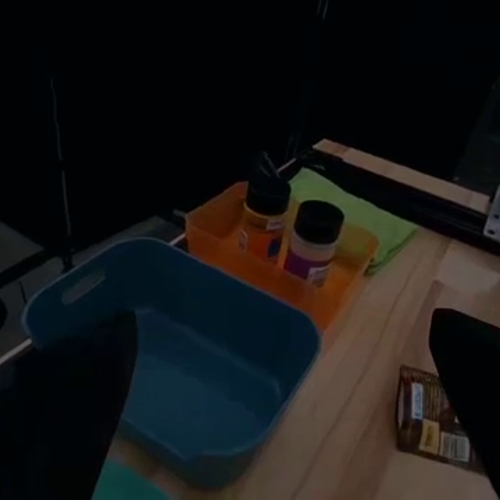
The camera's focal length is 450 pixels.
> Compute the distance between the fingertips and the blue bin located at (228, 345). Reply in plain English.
Right now, the blue bin located at (228, 345) is 32.0 centimeters from the gripper tips.
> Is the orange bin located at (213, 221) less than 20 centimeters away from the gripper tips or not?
no
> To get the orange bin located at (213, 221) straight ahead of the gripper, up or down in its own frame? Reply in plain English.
In the gripper's own frame, the vertical direction toward the orange bin located at (213, 221) is down.
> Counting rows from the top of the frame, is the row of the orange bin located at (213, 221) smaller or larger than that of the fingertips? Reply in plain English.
The row number is smaller for the orange bin located at (213, 221).
